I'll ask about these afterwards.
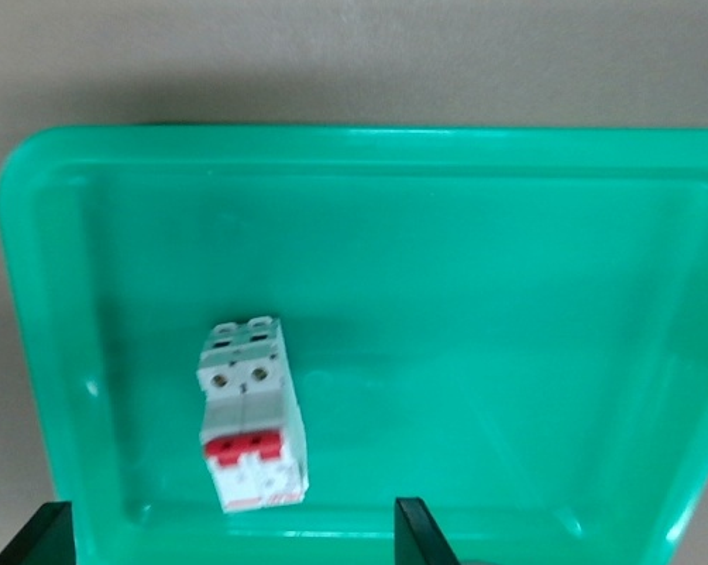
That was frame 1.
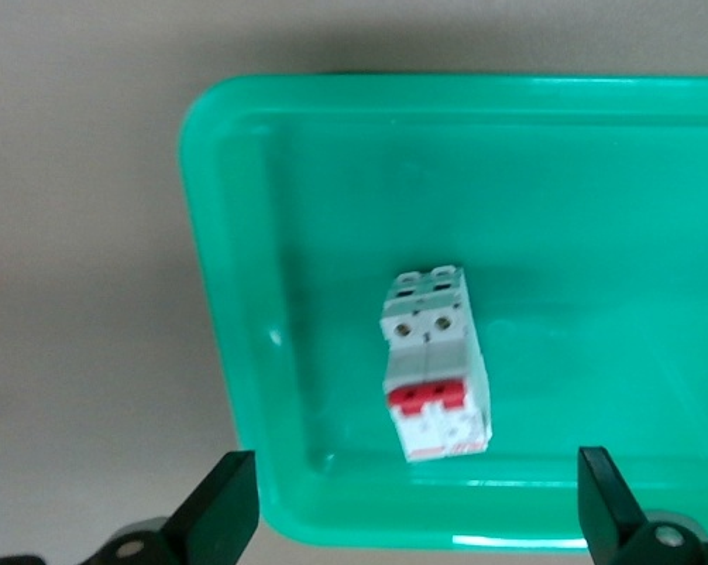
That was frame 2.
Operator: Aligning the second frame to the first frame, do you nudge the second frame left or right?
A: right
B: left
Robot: B
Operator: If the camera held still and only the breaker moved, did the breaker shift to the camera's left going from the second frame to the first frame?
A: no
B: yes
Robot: B
